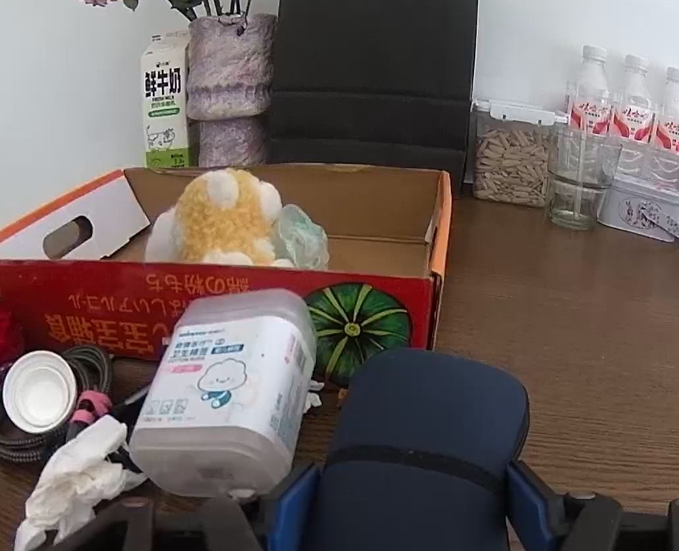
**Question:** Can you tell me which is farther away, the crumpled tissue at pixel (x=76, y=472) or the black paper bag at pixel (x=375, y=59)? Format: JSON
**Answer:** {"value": "black paper bag"}

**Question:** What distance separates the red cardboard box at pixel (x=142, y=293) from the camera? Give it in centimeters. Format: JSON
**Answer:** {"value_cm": 24.9}

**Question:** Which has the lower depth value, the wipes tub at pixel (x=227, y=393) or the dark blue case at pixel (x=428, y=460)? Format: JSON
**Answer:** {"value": "dark blue case"}

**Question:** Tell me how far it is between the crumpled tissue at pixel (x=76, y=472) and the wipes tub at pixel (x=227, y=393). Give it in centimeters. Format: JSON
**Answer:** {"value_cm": 7.2}

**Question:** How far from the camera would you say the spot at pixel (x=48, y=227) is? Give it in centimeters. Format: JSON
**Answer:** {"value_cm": 36.9}

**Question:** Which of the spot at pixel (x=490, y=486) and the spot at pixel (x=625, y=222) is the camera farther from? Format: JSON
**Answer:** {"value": "spot at pixel (x=625, y=222)"}

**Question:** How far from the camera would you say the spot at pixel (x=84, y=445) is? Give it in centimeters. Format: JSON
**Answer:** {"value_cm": 16.9}

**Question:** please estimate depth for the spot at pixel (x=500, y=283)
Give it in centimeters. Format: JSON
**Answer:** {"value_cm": 38.1}

